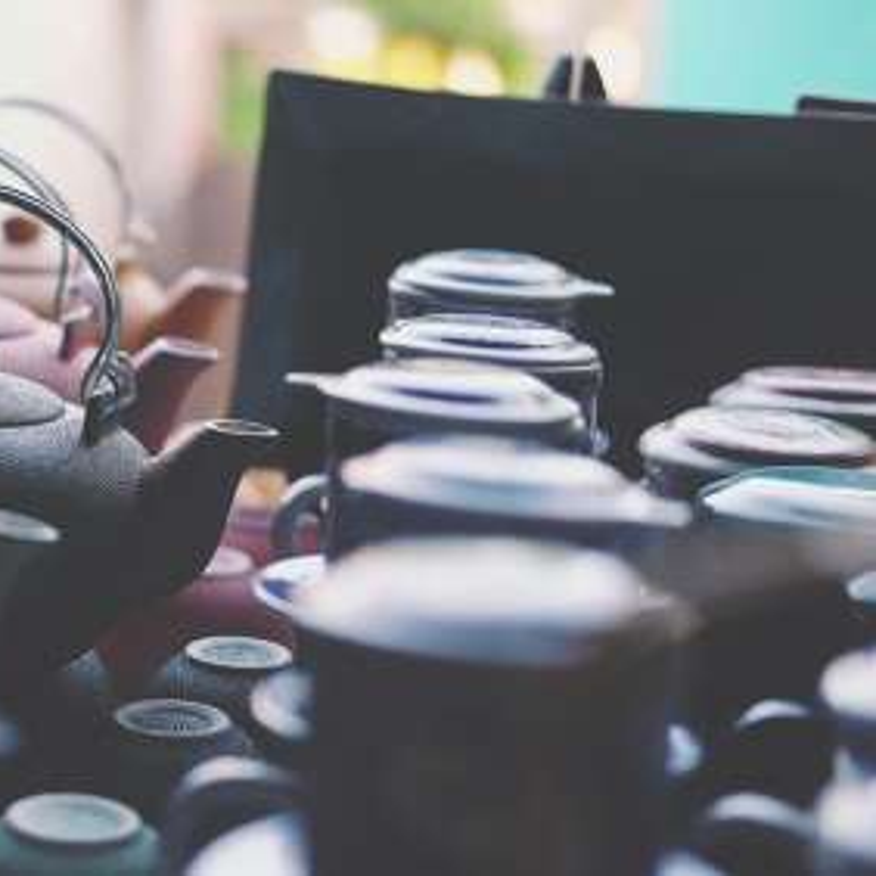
Query: So how far away from us is the ceramic lid seen at (479, 601) in this picture? (Unit: cm)
Result: 73.9
Query: Before I go further, how long is the ceramic lid seen at (479, 601)? (Unit: cm)
Result: 8.9
